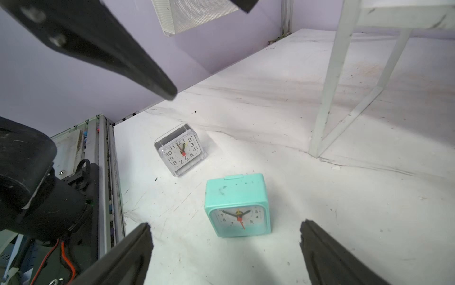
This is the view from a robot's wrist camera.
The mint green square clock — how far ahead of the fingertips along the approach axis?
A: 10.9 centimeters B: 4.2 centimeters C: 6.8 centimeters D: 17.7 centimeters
B
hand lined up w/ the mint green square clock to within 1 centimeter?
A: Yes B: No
B
